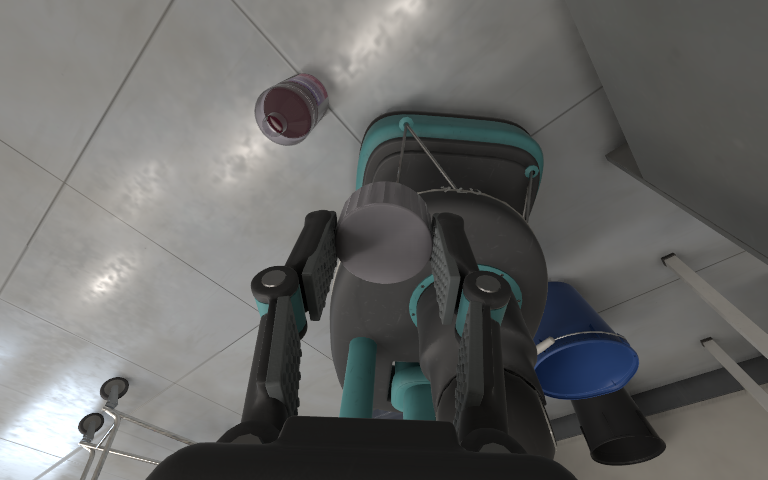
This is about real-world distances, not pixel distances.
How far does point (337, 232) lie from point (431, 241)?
1.61 inches

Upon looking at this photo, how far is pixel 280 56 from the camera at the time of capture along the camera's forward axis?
2.264ft

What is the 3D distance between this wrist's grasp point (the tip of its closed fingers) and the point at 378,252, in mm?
5

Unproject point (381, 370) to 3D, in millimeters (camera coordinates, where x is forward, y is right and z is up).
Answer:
(607, -5, -253)

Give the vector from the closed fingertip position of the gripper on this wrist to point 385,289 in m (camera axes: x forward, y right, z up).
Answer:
(0.351, 0.003, -0.072)

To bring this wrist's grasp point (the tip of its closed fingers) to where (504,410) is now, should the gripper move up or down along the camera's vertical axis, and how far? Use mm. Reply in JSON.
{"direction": "down", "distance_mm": 37}

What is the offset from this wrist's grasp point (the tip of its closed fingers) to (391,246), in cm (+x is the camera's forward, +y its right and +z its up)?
(0.2, 0.4, 0.2)

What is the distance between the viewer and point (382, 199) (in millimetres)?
129

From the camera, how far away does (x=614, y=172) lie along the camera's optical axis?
81.2 centimetres

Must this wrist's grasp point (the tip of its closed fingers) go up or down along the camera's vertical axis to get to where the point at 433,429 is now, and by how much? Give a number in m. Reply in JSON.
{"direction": "down", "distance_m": 0.030}

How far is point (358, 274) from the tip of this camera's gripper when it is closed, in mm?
20

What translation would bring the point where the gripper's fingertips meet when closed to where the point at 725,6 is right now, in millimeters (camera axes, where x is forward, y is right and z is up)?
(132, 293, 205)

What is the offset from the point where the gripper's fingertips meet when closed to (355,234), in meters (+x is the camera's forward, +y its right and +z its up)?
(-0.001, -0.012, 0.007)

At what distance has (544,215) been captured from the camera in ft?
2.92

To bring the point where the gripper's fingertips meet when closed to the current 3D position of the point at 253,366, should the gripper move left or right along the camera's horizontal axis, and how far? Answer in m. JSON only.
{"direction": "left", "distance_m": 0.035}

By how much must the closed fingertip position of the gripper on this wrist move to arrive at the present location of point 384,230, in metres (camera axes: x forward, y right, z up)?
(-0.003, 0.000, 0.009)

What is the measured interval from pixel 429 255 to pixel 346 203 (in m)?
0.05

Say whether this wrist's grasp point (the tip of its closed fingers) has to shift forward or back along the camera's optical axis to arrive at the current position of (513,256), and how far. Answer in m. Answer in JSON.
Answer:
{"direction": "forward", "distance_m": 0.306}

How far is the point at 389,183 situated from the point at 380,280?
0.05 metres

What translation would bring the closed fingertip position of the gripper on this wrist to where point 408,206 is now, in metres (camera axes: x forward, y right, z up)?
(-0.007, 0.010, 0.019)
